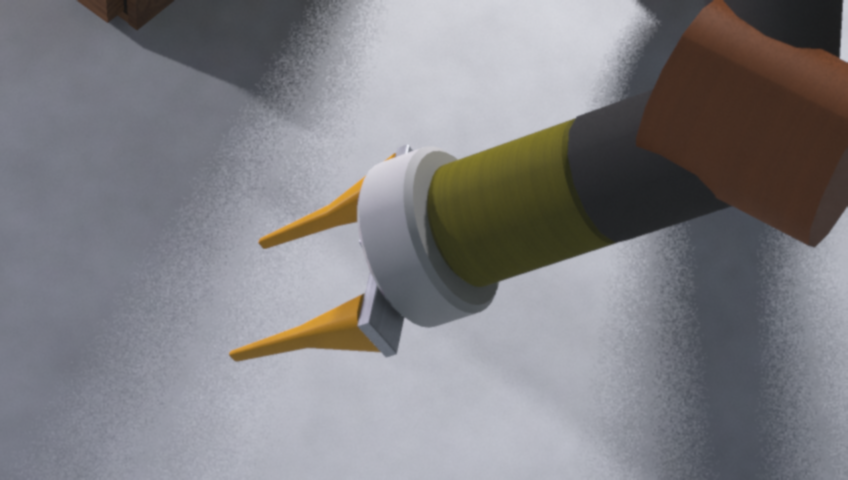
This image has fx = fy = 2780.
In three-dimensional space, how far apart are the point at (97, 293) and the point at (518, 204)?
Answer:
About 1.2 ft.
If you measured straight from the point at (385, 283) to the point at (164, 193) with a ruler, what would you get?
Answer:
About 1.1 ft.
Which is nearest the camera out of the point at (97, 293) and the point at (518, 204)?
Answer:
The point at (518, 204).
